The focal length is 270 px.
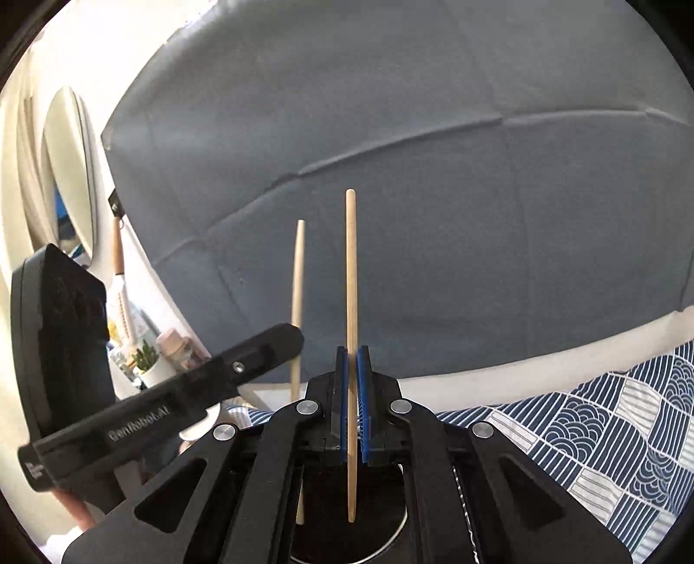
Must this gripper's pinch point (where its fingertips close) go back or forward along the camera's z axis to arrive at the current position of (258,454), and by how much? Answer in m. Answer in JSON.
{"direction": "back", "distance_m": 0.073}

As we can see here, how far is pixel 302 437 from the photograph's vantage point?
0.226 feet

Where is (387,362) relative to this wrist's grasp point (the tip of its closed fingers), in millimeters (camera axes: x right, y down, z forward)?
(58, 70, 244)

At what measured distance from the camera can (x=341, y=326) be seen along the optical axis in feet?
1.169

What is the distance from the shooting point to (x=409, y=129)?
207 millimetres

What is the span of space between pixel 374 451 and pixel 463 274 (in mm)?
243

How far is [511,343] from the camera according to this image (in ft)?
0.977

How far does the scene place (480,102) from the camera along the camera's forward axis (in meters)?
0.172

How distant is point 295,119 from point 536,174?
0.243m

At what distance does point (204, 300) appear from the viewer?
0.418 meters

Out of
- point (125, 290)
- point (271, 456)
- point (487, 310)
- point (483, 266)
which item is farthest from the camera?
point (125, 290)

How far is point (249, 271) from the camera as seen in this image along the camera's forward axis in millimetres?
348

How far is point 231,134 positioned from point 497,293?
35.4cm

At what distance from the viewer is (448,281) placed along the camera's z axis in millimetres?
278

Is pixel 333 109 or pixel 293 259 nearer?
pixel 333 109

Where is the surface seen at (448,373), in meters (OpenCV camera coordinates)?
(0.149, 0.123, 0.354)

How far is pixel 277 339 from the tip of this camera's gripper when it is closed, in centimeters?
3.8

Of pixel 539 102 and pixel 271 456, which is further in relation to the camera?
pixel 539 102

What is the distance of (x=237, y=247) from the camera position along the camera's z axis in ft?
1.089

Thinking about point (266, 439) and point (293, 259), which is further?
point (293, 259)

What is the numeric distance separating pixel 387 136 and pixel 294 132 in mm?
94

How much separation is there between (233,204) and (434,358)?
332mm

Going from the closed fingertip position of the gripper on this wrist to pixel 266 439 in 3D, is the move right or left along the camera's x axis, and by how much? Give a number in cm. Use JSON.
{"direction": "left", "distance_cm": 2.3}

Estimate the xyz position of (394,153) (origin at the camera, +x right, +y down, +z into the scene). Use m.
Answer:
(0.045, -0.125, 0.222)

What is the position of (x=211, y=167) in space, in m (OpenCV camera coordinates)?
(-0.168, -0.151, 0.277)

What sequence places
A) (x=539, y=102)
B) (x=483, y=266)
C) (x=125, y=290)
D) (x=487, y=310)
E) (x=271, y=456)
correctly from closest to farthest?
(x=271, y=456)
(x=539, y=102)
(x=483, y=266)
(x=487, y=310)
(x=125, y=290)

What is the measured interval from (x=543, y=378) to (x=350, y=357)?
32.2 centimetres
